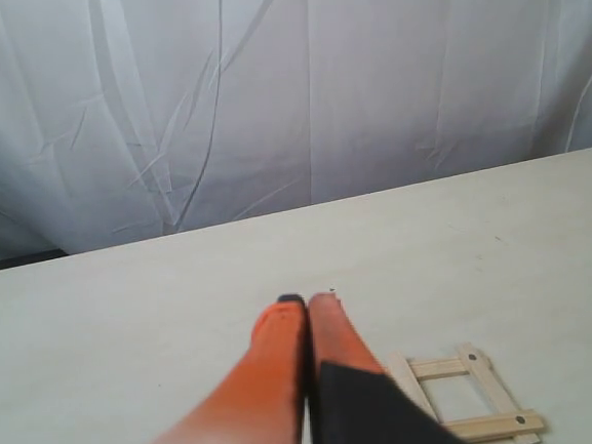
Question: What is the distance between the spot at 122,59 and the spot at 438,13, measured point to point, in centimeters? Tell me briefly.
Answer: Close to 49.5 centimeters.

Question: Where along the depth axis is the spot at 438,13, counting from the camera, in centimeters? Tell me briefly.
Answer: Approximately 80.2 centimeters.

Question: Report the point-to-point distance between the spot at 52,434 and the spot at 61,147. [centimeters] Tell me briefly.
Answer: 43.6 centimeters

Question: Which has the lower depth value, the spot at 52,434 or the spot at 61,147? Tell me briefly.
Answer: the spot at 52,434

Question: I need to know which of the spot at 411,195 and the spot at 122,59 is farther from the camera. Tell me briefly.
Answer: The spot at 411,195.

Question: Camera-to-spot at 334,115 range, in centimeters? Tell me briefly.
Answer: Somewhere near 85.4 centimeters.

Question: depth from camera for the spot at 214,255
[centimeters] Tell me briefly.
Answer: 68.5 centimeters or so.

